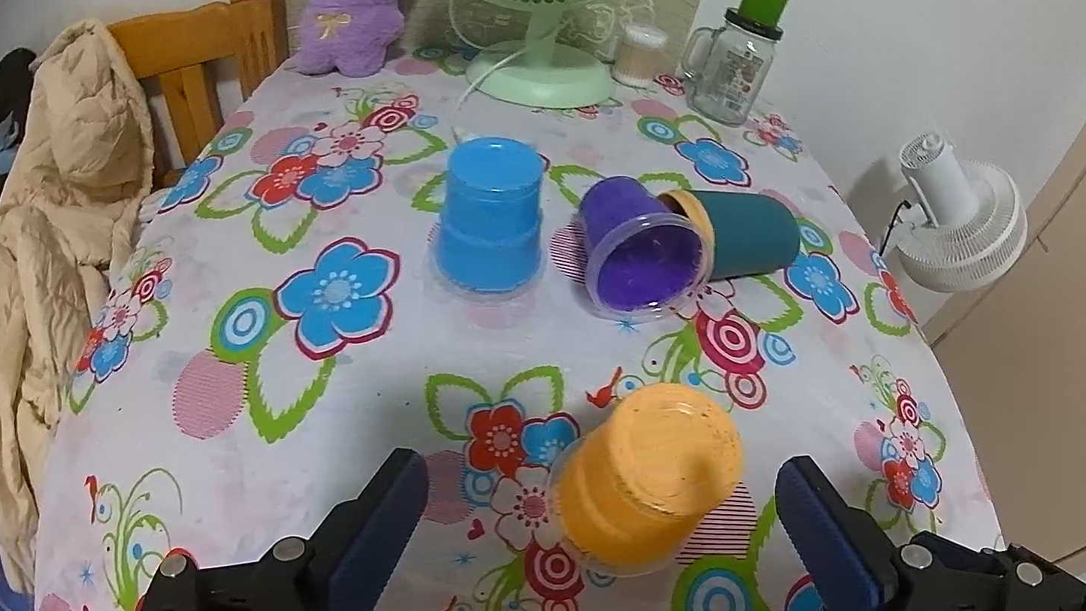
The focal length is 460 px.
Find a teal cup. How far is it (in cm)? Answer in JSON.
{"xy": [748, 234], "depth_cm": 30.3}
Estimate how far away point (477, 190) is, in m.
0.222
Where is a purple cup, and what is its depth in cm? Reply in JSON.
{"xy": [644, 258], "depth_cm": 31.1}
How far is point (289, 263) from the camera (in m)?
0.260
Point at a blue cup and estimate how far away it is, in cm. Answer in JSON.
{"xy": [490, 219], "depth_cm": 23.5}
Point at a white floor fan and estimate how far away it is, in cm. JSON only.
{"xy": [962, 222], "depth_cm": 59.2}
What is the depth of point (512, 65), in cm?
45.1
